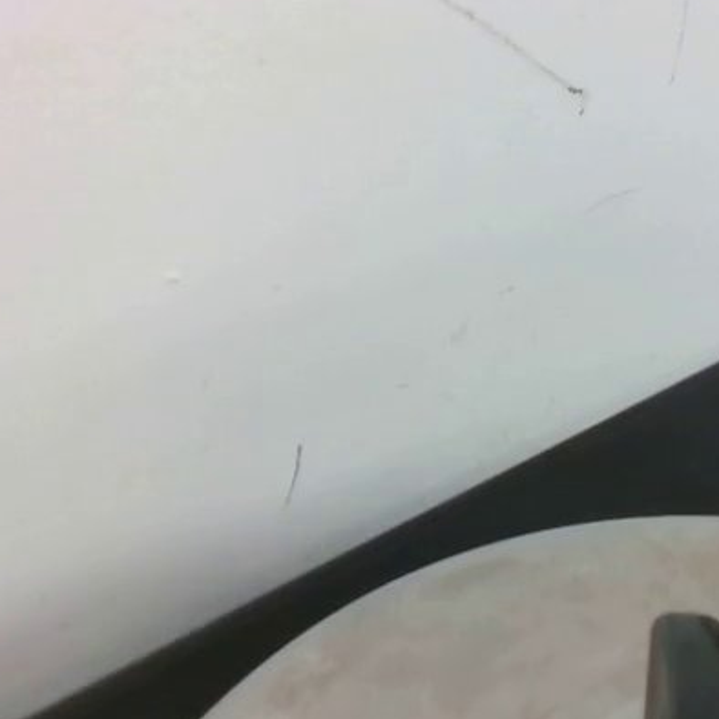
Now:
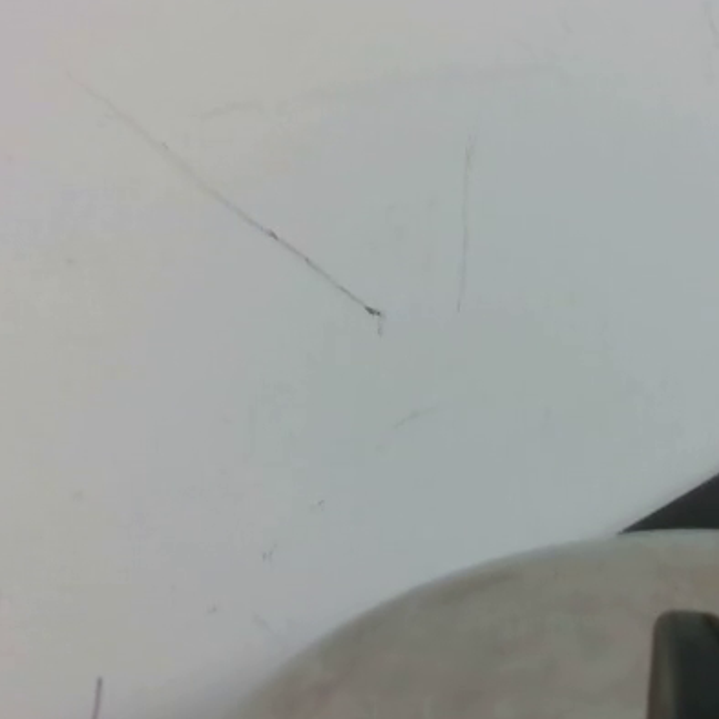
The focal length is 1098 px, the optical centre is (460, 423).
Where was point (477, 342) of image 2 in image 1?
[690, 116]
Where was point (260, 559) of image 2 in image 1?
[447, 343]
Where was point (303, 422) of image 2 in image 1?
[495, 211]
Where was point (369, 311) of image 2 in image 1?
[571, 90]
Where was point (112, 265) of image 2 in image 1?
[300, 61]
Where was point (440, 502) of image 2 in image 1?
[634, 284]
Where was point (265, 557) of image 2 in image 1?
[452, 341]
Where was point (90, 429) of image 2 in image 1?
[282, 227]
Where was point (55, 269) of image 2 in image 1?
[244, 68]
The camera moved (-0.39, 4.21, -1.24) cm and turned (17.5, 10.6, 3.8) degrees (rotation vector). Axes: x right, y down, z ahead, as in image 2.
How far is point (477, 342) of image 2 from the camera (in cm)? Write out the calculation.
In image 1: (690, 116)
Lens distortion: small
With the camera's turn undone = (690, 116) rotated by (-17.5, -10.6, -3.8) degrees = (469, 455)
Shift in y = 455 - 342 = 113 px
Pixels from centre = 455 - 423 = 32 px
Depth = (focal length · move down - pixels from centre · move ahead) / shift = (1098 · 4.21 - 32 · (-1.24)) / 113 = (4622.58 - (-39.68)) / 113 = 4662.26 / 113 = 41.3 cm
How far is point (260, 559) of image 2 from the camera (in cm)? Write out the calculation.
In image 1: (447, 343)
Lens distortion: small
With the camera's turn undone = (447, 343) rotated by (-17.5, -10.6, -3.8) degrees = (243, 694)
Shift in y = 694 - 559 = 135 px
Pixels from centre = 694 - 423 = 271 px
Depth = (focal length · move down - pixels from centre · move ahead) / shift = (1098 · 4.21 - 271 · (-1.24)) / 135 = (4622.58 - (-336.04)) / 135 = 4958.62 / 135 = 36.7 cm
